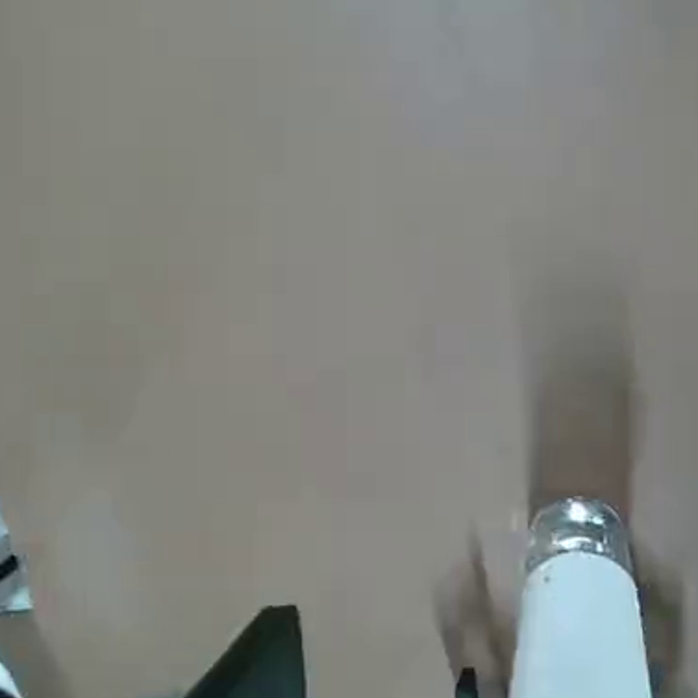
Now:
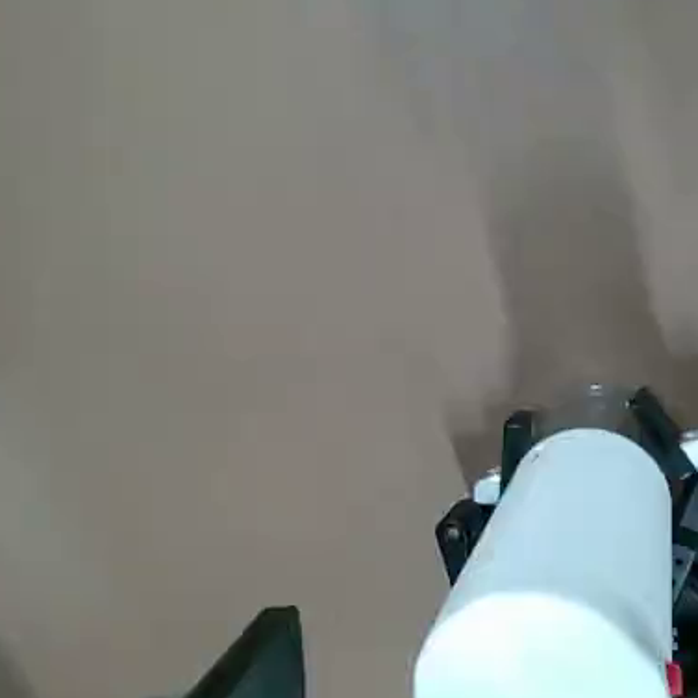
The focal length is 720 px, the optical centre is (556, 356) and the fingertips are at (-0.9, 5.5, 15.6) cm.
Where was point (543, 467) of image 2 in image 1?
[554, 591]
